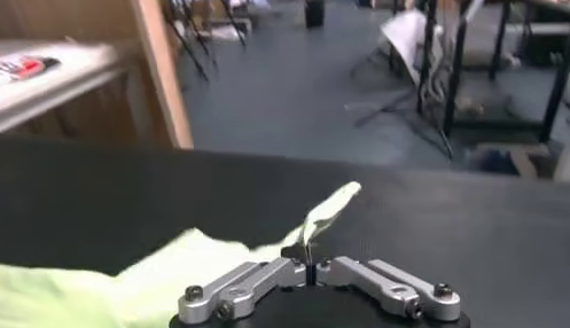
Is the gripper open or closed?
The gripper is closed.

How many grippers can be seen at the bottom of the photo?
There is one gripper.

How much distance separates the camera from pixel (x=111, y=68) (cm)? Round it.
Close to 98 centimeters.

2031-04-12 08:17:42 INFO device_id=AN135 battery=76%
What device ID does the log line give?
The device ID is AN135.

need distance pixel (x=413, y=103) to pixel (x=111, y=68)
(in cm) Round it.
About 205 centimeters.

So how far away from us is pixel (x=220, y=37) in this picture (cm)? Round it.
Somewhere near 471 centimeters.

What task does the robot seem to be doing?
Handling or folding a cloth

